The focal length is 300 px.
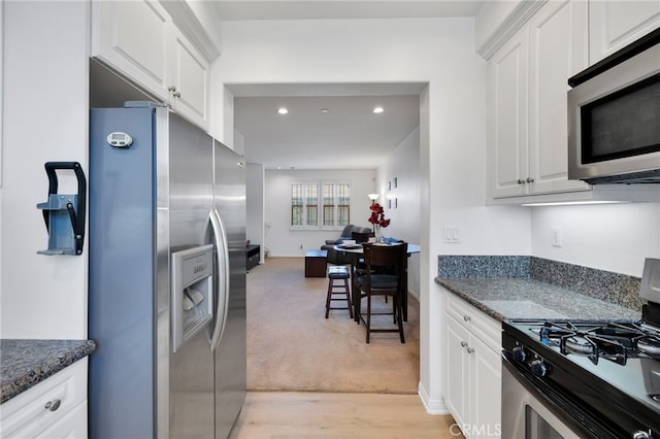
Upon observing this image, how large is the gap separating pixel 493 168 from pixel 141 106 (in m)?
1.93

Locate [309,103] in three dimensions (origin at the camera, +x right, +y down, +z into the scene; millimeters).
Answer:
(-245, -1411, 3666)

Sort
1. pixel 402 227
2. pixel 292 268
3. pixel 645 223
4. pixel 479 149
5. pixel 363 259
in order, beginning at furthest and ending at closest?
pixel 292 268 → pixel 402 227 → pixel 363 259 → pixel 479 149 → pixel 645 223

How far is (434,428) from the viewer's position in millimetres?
1920

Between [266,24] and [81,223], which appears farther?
[266,24]

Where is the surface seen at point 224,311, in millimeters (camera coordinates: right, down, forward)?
(-502, 438, 1432)

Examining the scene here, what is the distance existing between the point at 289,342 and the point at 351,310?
41.7 inches

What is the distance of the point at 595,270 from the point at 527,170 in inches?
23.7

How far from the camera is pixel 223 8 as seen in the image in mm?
1954

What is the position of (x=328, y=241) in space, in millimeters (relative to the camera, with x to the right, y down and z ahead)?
(-41, 587, 7984)

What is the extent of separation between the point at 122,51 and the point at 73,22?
0.16m

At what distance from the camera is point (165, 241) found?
1.08m

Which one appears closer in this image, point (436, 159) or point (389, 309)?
point (436, 159)

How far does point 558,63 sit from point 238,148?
4.43 metres

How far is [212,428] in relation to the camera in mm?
1475

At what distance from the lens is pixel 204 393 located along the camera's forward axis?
1374 mm

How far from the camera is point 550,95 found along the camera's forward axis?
144cm

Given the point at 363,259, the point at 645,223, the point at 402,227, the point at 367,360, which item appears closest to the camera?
the point at 645,223

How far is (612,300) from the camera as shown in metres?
1.43

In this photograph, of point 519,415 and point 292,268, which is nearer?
point 519,415

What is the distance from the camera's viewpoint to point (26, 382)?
0.79m

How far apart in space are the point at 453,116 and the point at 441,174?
0.40 metres

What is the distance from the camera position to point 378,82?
81.5 inches
